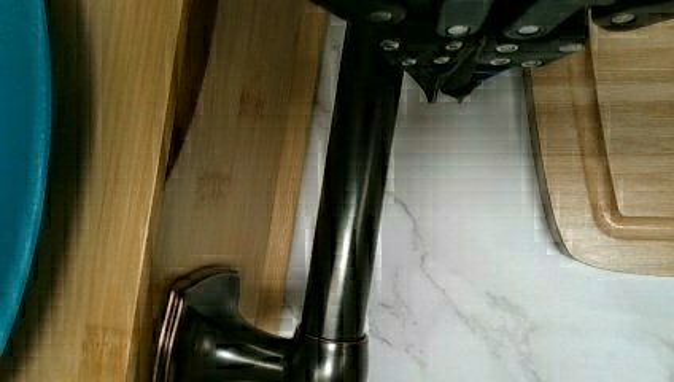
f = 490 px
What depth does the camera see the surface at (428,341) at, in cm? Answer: 22.2 centimeters.
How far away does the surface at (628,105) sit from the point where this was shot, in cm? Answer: 19.3 centimeters.
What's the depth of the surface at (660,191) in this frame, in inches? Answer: 7.5 inches.
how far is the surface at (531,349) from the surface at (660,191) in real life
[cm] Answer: 8.3 centimeters.
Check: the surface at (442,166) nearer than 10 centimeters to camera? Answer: No.
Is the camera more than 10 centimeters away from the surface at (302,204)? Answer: Yes.
